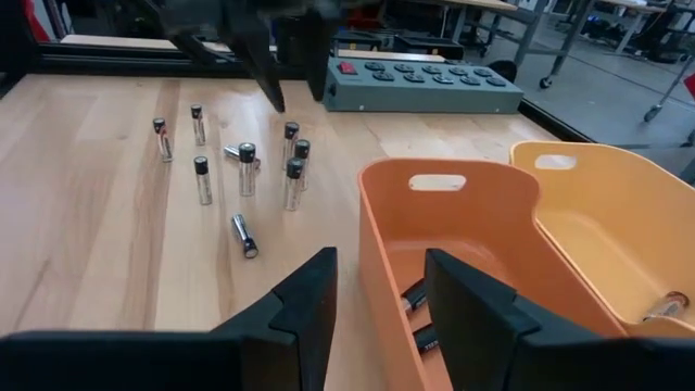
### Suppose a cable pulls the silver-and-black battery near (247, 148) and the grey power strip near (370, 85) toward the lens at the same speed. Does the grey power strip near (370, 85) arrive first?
no

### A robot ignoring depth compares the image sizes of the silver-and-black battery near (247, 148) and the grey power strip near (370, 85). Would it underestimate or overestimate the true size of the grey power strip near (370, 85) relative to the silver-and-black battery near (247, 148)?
underestimate

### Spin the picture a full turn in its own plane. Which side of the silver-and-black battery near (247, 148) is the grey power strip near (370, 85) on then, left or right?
right

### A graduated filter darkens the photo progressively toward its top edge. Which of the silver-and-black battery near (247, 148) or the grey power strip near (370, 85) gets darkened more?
the grey power strip

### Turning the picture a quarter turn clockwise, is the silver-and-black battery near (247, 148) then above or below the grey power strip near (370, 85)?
above

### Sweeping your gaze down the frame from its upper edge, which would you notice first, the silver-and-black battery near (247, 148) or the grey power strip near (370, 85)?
the grey power strip

